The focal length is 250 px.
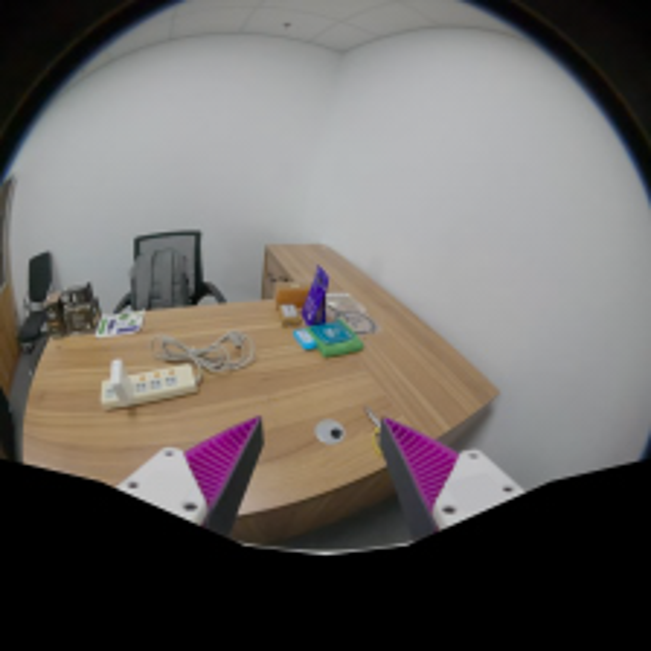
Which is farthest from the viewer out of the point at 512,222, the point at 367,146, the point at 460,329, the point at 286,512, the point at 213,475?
the point at 367,146

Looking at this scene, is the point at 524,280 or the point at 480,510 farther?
the point at 524,280

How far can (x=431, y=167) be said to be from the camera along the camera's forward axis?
3.062ft

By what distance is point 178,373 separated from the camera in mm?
534

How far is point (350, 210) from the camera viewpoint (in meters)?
1.52

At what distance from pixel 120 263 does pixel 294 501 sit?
199.4 centimetres

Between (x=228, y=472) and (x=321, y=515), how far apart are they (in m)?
0.70

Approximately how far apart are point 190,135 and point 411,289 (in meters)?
1.77

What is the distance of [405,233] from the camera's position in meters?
1.17

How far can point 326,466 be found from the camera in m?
0.46

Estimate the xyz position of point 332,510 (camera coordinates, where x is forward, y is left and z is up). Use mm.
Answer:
(576, -19, -524)

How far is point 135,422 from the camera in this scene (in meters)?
0.41

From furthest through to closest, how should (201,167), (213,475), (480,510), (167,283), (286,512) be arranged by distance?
(201,167), (167,283), (286,512), (213,475), (480,510)

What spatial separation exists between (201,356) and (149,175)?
155.1cm

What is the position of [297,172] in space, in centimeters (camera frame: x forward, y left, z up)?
(173.9, 22.1, 119.2)

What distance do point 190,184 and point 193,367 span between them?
149.4 centimetres

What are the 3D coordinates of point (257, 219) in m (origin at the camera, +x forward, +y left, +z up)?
(1.816, 0.536, 0.819)

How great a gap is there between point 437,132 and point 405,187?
360 mm

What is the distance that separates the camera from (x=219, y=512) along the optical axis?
0.216 ft

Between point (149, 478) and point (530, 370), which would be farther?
point (530, 370)

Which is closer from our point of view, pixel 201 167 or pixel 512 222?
pixel 512 222

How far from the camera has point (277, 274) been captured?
4.683 feet

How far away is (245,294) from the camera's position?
211.8cm
